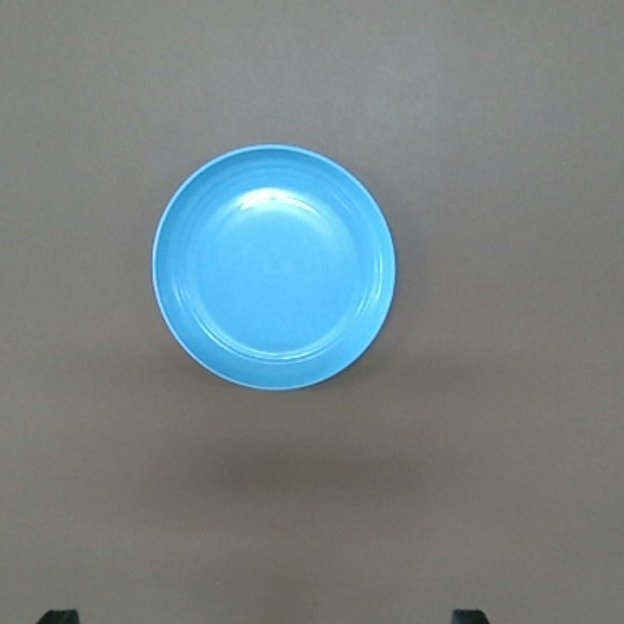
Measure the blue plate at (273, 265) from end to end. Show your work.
Actual size ≈ 19.5 cm
Edges: (273, 145), (273, 389)
Apparent size = 389 - 145 = 244 px
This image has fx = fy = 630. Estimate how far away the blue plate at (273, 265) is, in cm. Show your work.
Depth = focal length · actual size / apparent size = 630 · 19.5 / 244 = 50.3 cm
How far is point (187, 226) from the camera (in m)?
0.514
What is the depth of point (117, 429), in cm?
57.5
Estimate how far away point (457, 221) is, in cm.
52.0
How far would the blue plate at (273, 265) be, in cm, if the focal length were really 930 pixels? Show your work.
Depth = focal length · actual size / apparent size = 930 · 19.5 / 244 = 74.3 cm
